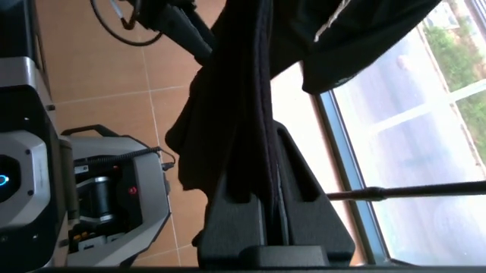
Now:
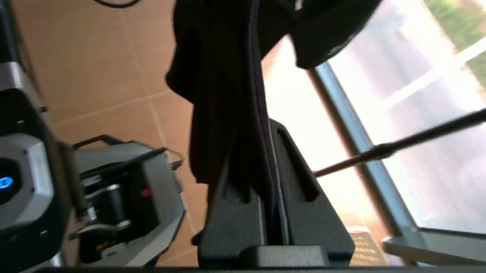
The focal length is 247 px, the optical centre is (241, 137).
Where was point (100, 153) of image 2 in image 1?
[92, 143]
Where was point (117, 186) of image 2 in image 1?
[105, 178]
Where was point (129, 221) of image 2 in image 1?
[112, 216]
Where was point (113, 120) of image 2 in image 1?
[109, 109]
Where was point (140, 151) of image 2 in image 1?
[133, 147]
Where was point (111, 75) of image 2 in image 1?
[114, 63]
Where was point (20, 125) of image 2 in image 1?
[27, 122]
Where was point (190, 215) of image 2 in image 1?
[174, 219]
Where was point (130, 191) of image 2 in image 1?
[117, 186]
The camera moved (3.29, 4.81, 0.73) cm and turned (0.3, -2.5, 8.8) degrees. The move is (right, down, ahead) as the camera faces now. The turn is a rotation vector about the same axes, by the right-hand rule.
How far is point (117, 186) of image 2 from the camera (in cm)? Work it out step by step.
Same point in image 1: (105, 178)
Lens distortion: small
Without the rotation = (105, 178) rotated by (-0.3, 2.5, -8.8) degrees = (126, 198)
Disparity in y = 198 - 186 = 12 px
Pixels from centre = 198 - 137 = 61 px
Depth = (focal length × move down - pixels from centre × move ahead) / disparity = (247 × 4.81 - 61 × 0.73) / 12 = (1188.07 - 44.53) / 12 = 1143.54 / 12 = 95.3 cm
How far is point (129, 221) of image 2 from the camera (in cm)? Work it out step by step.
Same point in image 1: (112, 216)
Lens distortion: small
Without the rotation = (112, 216) rotated by (-0.3, 2.5, -8.8) degrees = (138, 233)
Disparity in y = 233 - 221 = 12 px
Pixels from centre = 233 - 137 = 96 px
Depth = (focal length × move down - pixels from centre × move ahead) / disparity = (247 × 4.81 - 96 × 0.73) / 12 = (1188.07 - 70.08) / 12 = 1117.99 / 12 = 93.2 cm
